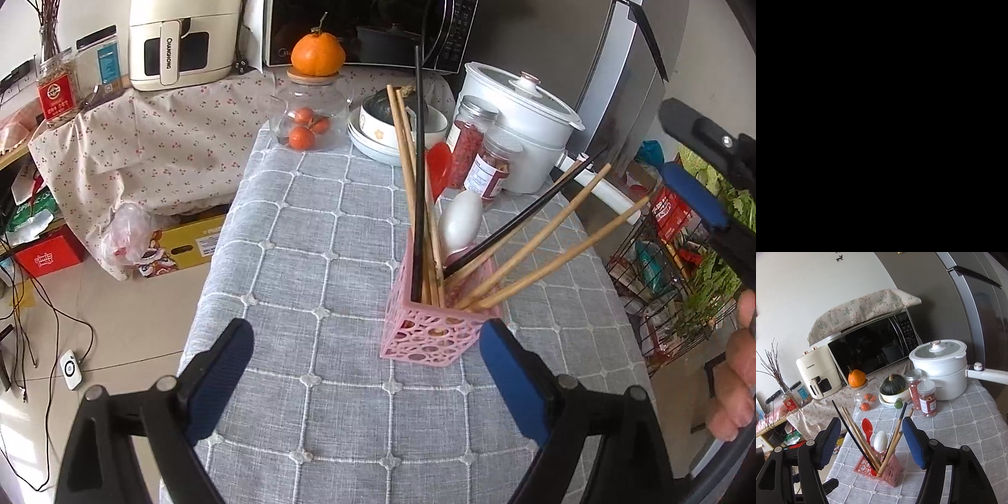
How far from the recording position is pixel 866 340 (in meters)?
0.563

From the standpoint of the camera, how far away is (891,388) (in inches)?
18.64

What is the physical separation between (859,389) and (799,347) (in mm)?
639

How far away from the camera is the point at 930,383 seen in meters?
0.348

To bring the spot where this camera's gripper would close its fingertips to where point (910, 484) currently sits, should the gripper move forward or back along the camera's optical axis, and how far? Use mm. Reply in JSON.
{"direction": "forward", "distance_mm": 72}

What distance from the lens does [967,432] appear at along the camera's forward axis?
9.95 inches

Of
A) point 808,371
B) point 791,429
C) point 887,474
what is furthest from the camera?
point 791,429

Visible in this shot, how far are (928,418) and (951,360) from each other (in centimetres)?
20.7

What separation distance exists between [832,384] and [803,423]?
0.355 meters

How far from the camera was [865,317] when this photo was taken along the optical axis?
514 millimetres

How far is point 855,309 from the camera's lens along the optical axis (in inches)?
18.92

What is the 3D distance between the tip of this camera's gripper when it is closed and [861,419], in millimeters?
398

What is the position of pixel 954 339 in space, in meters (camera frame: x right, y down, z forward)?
(0.400, -0.216, 0.542)

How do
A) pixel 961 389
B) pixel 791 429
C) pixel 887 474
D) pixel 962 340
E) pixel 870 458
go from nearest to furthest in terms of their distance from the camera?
pixel 887 474 → pixel 870 458 → pixel 961 389 → pixel 962 340 → pixel 791 429

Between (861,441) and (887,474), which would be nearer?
(887,474)

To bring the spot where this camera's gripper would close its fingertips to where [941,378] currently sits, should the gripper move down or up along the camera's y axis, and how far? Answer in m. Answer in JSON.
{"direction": "up", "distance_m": 0.050}

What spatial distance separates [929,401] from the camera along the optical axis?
33.8 centimetres

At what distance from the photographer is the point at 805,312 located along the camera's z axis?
2.175ft

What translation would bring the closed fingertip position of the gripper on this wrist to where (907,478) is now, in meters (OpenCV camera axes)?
(0.080, 0.198, 0.089)

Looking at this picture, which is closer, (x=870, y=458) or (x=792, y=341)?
(x=870, y=458)

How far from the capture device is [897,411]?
1.533 ft

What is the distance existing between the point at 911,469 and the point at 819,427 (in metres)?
0.642

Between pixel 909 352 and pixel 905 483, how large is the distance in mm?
589

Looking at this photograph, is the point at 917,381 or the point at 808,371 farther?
the point at 808,371

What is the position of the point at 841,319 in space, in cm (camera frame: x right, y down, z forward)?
(-18.0, -27.5, 48.1)

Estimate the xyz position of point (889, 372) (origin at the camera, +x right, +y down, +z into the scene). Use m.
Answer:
(0.042, -0.031, 0.678)

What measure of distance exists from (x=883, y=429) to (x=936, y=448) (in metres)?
0.367
